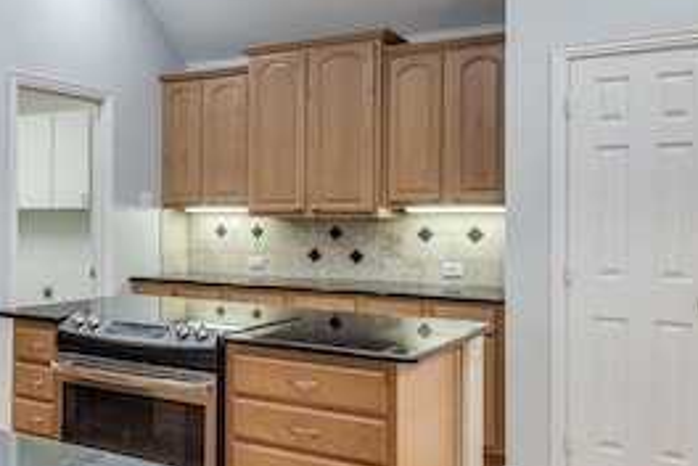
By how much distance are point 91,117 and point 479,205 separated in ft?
8.29

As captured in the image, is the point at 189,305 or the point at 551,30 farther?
the point at 551,30

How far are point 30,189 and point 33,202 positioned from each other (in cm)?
11

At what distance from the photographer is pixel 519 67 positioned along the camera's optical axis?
3.94 m

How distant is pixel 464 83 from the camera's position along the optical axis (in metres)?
4.55

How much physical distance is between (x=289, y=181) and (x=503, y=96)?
1.39 m

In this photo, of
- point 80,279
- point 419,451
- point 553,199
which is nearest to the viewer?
point 419,451

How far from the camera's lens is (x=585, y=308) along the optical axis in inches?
150

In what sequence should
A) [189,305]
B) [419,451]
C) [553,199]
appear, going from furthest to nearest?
[553,199] → [189,305] → [419,451]

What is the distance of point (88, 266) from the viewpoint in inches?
193

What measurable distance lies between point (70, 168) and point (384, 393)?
3589 mm

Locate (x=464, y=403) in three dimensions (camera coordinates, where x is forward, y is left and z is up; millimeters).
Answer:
(2809, -383, -599)

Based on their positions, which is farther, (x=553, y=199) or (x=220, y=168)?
(x=220, y=168)

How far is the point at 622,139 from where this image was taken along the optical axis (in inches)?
148

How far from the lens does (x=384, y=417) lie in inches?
92.0

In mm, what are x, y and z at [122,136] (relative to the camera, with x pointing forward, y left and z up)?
(4974, 1533, 652)

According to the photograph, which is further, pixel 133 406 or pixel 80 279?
pixel 80 279

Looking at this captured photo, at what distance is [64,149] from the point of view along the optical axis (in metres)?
5.15

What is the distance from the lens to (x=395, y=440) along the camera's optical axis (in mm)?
2321

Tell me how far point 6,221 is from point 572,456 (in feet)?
10.1

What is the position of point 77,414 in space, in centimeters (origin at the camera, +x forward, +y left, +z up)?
(281, 104, -69)

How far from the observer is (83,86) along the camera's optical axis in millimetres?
4584

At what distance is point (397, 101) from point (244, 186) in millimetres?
1217
